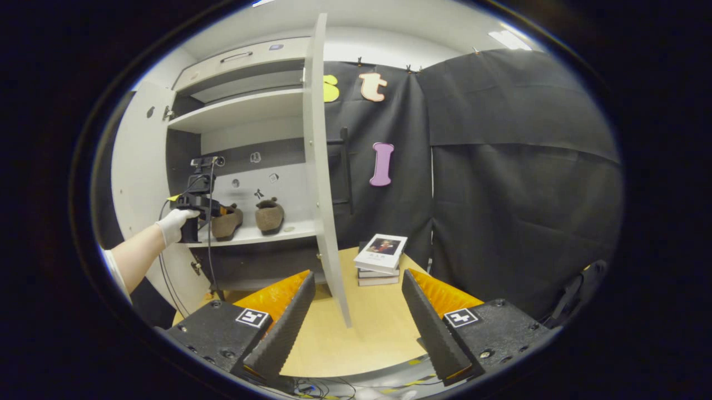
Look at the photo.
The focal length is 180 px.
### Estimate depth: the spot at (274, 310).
7.7 cm

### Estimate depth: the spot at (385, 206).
110.8 cm

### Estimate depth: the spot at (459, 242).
97.1 cm

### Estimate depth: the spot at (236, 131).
56.5 cm

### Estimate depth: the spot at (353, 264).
81.8 cm

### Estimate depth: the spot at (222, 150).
56.4 cm

